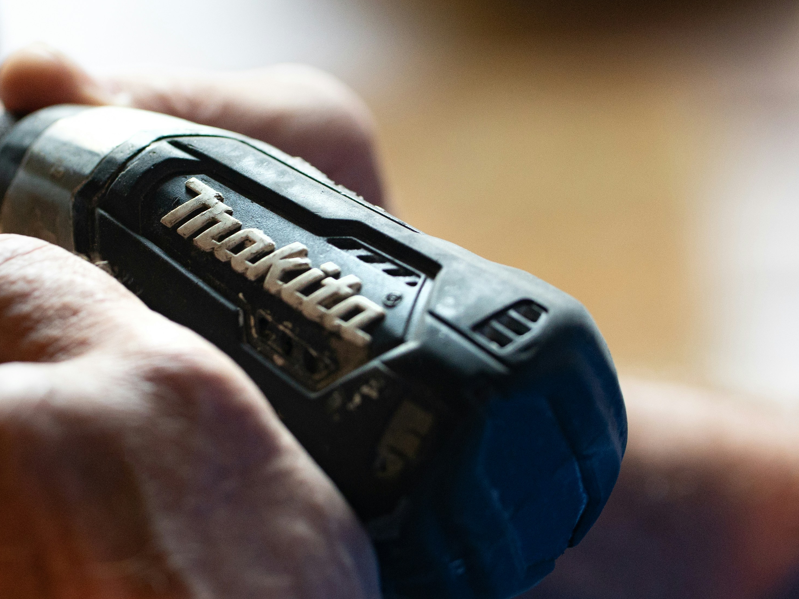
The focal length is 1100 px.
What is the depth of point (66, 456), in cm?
17.0
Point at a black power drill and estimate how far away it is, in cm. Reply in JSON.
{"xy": [319, 325], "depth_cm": 19.5}
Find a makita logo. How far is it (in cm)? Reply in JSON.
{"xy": [277, 266], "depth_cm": 20.6}
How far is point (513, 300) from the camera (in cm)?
19.0
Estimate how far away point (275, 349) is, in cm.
20.0
